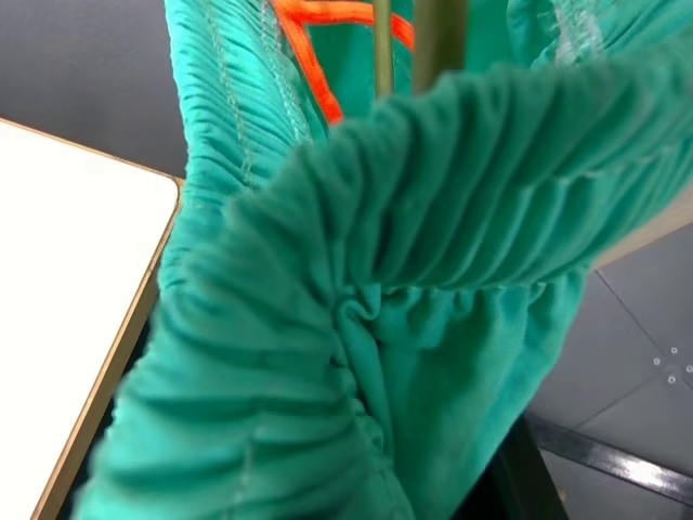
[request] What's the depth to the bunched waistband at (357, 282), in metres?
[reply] That's 0.065 m.
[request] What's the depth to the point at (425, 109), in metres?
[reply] That's 0.059 m.
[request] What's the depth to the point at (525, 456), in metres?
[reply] That's 0.065 m.
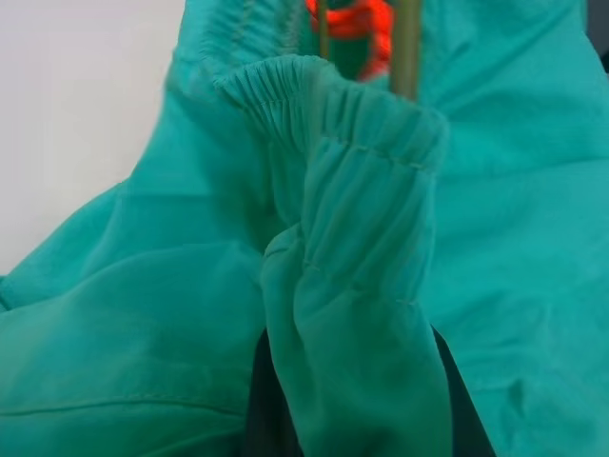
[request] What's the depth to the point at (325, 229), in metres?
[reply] That's 0.064 m.
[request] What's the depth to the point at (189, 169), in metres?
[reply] That's 0.116 m.
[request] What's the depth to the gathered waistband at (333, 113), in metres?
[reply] That's 0.063 m.
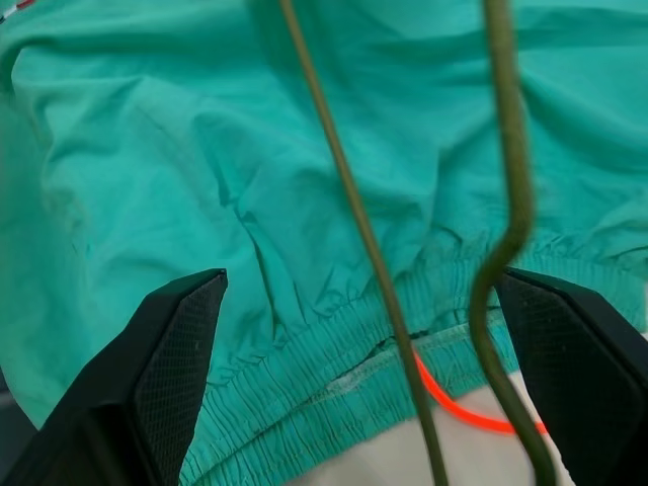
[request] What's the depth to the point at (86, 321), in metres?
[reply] That's 0.176 m.
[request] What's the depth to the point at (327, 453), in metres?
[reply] That's 0.170 m.
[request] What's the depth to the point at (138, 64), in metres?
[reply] That's 0.201 m.
